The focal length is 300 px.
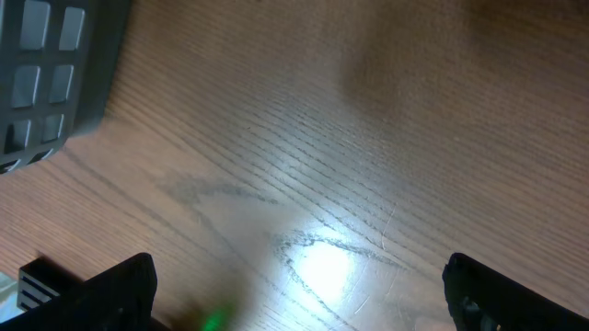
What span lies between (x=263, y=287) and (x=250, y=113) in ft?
0.50

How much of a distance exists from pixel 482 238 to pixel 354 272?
0.09 metres

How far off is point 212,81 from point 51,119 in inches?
4.40

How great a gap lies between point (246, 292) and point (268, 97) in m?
0.18

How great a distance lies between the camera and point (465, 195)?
0.642ft

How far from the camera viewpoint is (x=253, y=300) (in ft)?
0.89

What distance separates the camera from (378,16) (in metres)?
0.18

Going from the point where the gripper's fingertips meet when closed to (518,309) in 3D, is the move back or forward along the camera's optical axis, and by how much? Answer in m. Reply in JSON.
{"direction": "back", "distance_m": 0.032}

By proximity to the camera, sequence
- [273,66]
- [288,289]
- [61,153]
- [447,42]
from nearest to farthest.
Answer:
[447,42] < [273,66] < [288,289] < [61,153]

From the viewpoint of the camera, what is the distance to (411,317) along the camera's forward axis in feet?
0.76

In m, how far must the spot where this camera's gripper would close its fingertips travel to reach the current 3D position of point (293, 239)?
0.15

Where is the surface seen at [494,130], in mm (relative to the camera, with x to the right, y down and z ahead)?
(121, -22, 180)

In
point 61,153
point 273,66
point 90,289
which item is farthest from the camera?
point 61,153

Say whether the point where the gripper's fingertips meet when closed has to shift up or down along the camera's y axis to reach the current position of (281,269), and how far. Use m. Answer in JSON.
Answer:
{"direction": "down", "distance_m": 0.054}

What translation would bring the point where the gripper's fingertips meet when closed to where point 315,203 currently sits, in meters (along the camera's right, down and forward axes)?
(0.015, -0.005, 0.131)

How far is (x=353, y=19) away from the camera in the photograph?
7.24 inches

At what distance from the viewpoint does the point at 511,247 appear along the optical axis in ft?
0.65

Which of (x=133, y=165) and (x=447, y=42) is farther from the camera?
(x=133, y=165)

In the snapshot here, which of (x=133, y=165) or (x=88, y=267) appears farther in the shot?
(x=88, y=267)

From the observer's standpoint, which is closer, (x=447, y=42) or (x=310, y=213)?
(x=447, y=42)

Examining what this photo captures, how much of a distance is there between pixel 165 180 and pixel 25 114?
0.10 m

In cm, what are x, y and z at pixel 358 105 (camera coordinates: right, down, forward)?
(4.1, -4.0, 19.8)

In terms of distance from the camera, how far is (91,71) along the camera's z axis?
0.21m

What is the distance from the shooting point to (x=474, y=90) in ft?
0.58

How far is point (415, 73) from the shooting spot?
7.22 inches

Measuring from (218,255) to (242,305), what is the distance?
5.4 centimetres

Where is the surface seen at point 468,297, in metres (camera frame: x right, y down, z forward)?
(0.045, 0.034, 0.078)
